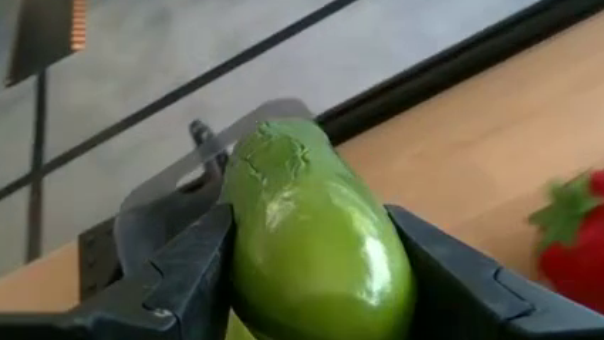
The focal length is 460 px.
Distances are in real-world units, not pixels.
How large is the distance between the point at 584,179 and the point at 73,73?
7.439ft

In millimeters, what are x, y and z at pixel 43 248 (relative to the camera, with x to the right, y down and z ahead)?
(-895, 271, 1518)

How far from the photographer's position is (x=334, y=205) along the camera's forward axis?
8.9cm

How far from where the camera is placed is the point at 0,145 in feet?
6.415

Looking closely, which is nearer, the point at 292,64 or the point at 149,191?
the point at 149,191

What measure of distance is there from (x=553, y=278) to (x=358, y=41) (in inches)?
57.42

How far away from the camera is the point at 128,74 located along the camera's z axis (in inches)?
75.79

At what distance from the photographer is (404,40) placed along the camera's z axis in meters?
1.532

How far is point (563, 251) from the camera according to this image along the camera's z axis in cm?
22.0

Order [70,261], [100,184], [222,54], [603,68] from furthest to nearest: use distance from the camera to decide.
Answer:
[222,54]
[100,184]
[70,261]
[603,68]

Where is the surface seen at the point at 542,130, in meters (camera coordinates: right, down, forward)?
(0.154, -0.026, 0.311)

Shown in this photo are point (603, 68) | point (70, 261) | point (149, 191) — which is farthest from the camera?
point (70, 261)

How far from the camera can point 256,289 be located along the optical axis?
8.5 centimetres

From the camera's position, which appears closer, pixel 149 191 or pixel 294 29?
pixel 149 191

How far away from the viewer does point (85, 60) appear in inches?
82.89

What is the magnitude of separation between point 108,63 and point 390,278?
2203mm

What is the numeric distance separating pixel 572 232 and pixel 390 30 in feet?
4.800

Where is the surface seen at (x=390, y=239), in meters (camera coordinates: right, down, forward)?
(0.016, 0.013, 0.087)

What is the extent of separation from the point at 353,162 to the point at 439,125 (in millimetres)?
66

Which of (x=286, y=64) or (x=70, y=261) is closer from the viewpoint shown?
(x=70, y=261)

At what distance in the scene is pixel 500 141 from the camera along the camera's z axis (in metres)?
0.316

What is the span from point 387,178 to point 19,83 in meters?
2.439

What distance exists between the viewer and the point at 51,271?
1.235ft
